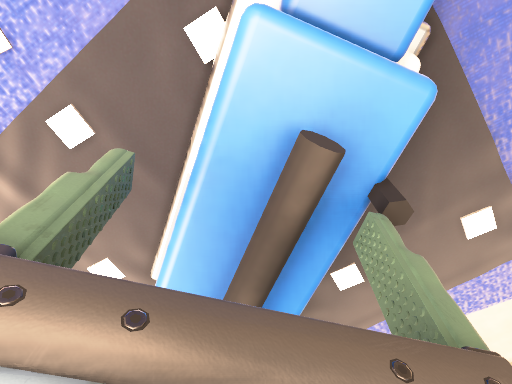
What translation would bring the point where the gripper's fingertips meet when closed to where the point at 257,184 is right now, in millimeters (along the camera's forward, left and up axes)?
(17, -3, 8)

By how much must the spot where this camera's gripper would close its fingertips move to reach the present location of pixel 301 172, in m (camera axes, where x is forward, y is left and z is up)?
(-0.018, -0.021, 0.012)

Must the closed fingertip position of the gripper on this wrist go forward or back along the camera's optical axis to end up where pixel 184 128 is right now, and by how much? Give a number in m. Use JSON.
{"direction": "forward", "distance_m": 0.080}

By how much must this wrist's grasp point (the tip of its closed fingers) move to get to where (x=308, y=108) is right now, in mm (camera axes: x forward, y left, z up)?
(-1, -27, 44)

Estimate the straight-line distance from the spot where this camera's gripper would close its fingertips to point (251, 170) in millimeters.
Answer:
20

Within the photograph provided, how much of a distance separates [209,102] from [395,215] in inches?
4.75

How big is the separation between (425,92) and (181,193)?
171mm

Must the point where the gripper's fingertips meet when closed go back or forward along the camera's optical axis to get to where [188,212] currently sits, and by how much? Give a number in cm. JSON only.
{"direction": "forward", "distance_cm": 2.6}

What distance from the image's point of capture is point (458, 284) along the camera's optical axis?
303mm

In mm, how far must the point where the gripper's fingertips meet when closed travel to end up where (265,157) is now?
25

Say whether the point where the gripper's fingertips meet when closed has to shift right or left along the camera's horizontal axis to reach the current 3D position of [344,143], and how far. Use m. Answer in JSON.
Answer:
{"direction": "right", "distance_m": 0.046}

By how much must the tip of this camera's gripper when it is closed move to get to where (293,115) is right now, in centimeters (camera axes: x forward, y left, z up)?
(0.1, -2.0, 4.1)

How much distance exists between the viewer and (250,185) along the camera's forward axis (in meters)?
0.170

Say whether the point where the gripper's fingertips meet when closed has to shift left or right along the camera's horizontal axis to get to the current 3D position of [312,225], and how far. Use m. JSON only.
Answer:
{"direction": "right", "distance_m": 0.034}

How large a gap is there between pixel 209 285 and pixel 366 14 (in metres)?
0.172

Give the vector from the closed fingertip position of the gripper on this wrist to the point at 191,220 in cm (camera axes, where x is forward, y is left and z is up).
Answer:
(2.7, 3.4, -1.2)

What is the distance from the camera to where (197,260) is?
0.633 feet

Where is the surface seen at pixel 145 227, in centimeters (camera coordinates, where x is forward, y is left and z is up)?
(27.1, 9.3, -3.0)

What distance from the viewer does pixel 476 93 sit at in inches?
8.81

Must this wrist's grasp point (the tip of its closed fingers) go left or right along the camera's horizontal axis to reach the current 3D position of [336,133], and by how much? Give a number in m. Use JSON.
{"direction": "right", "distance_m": 0.041}
